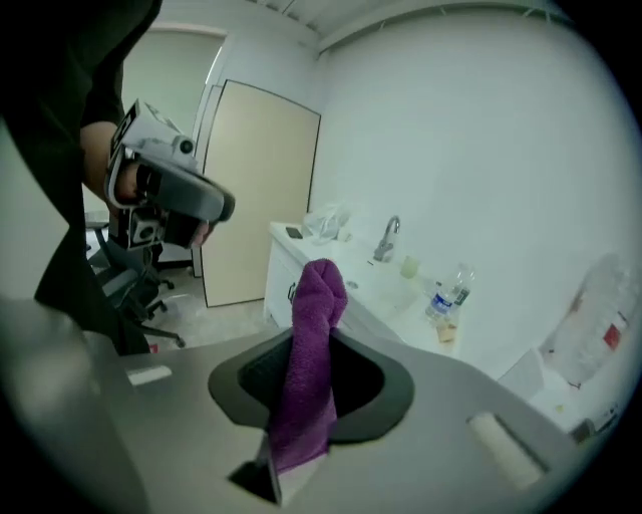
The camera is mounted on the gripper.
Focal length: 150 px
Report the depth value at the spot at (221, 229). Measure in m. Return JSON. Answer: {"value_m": 1.056}
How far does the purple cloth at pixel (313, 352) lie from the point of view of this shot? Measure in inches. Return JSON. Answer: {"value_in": 3.3}
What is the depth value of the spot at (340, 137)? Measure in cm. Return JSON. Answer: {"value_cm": 106.5}
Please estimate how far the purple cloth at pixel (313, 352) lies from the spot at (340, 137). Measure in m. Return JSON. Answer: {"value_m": 1.434}
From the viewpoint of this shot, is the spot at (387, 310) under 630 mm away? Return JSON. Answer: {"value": true}
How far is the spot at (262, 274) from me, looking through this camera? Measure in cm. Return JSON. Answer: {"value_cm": 137.6}
